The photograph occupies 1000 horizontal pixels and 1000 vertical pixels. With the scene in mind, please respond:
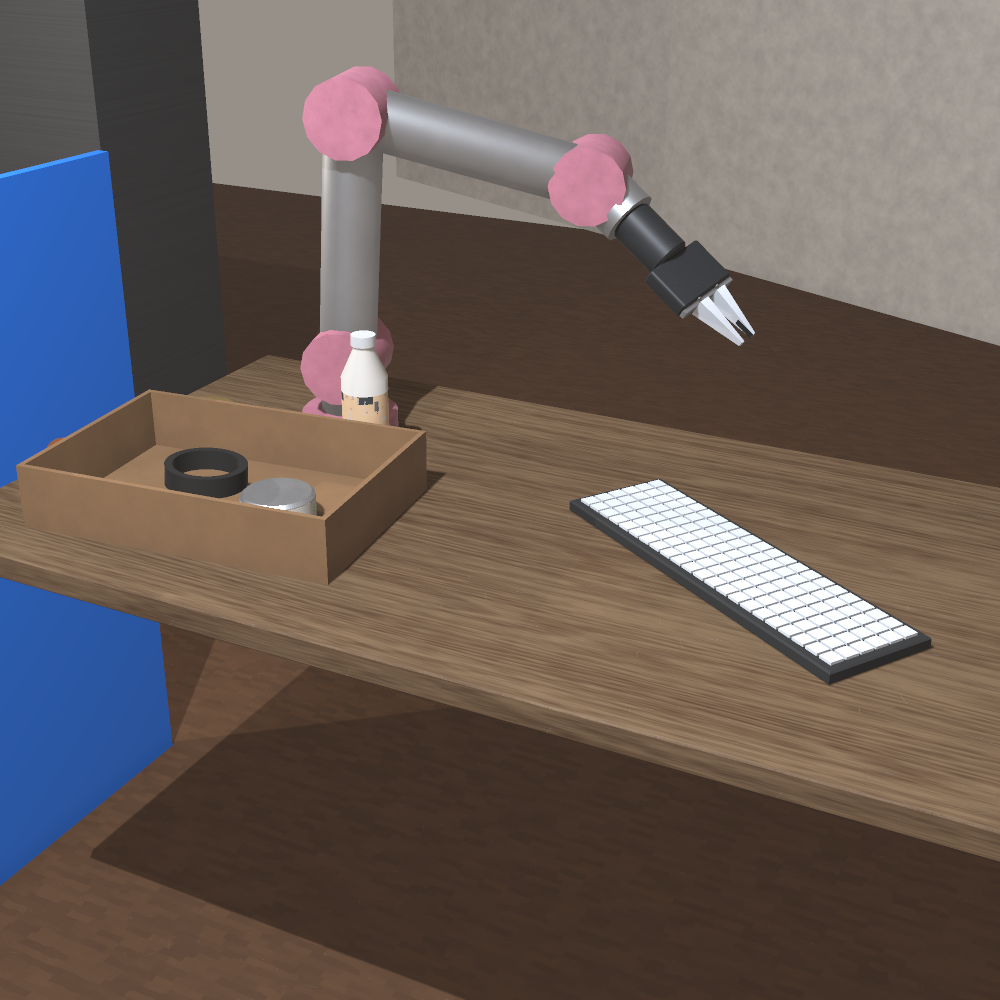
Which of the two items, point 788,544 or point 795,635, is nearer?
point 795,635

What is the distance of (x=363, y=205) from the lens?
167.4 cm

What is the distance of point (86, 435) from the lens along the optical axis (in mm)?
1638

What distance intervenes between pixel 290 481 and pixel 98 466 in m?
0.254

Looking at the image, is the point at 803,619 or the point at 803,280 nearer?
the point at 803,619

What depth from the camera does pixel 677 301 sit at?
1.673 meters

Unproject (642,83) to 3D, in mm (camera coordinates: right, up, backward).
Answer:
(581, 1697, -5674)

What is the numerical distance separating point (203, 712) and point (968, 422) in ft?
8.151

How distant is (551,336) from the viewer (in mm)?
4785

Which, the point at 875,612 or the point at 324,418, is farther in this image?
the point at 324,418

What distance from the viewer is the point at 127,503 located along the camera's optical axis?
59.06 inches

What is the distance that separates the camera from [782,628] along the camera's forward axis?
1.340 metres

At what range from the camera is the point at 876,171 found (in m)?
4.927

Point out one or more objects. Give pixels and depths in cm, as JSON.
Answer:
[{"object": "keyboard", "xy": [752, 581], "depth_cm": 142.6}]

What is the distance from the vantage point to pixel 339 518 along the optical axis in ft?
4.751

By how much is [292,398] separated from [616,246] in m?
4.140

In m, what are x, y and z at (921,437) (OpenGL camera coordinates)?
(1.203, 0.178, -3.975)

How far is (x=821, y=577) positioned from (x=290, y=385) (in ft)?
2.867
